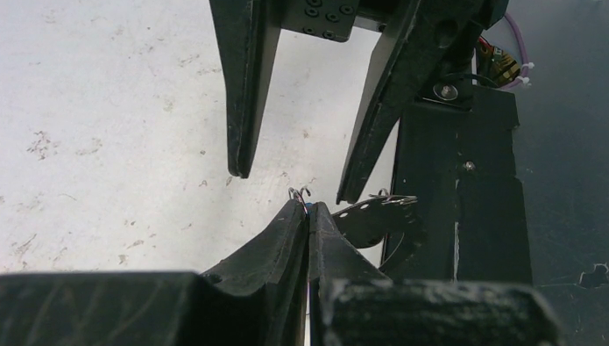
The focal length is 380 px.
If you measured from the camera, would pixel 199,25 or pixel 246,19 be closer? Tell me briefly.
Answer: Pixel 246,19, it seems.
If you measured from the camera, would pixel 470,62 or pixel 169,224 be closer? Tell me briefly.
Answer: Pixel 169,224, it seems.
If you measured from the camera, would pixel 380,74 or pixel 154,46 be closer? Tell me briefly.
Answer: Pixel 380,74, it seems.
Compute the norm of the vector from pixel 169,224 to pixel 472,106. Tell me briefly.
Answer: Roughly 36.3cm in a straight line.
Please tell me the depth of pixel 472,106 as seen from the camera. Tell me briefly.
Answer: 44.8cm.
Between pixel 154,46 and pixel 470,62, how far is it? Tell me briefly.
Answer: About 40.4cm, straight-line.
